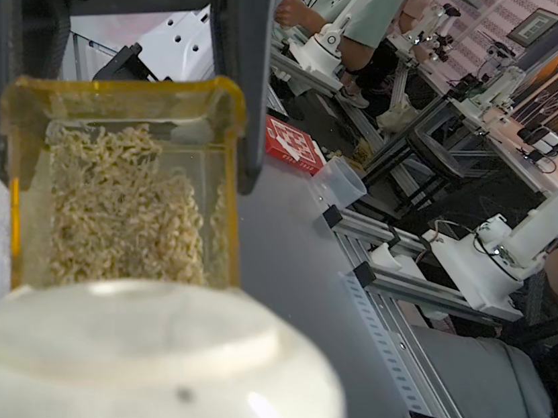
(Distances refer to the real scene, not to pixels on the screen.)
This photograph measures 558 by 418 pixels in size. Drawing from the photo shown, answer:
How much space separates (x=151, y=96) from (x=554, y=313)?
123.0cm

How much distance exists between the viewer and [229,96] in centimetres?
8.9

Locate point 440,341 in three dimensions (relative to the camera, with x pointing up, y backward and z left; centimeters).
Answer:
(-19.8, -91.3, -24.1)

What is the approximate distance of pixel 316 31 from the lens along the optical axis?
143.3 centimetres

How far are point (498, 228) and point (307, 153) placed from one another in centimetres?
35.8

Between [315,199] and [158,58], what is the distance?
20.87 inches

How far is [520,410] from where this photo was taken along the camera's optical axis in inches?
38.95

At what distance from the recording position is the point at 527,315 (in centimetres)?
117.9

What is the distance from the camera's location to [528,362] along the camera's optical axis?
110.0cm

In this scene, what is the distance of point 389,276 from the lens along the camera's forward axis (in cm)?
84.6

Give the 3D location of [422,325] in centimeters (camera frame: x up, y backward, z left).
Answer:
(-16.9, -88.4, -21.0)

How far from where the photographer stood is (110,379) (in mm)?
56

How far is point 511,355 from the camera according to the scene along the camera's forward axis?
3.569ft

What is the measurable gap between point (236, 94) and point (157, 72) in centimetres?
33.1

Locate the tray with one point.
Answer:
(119, 187)
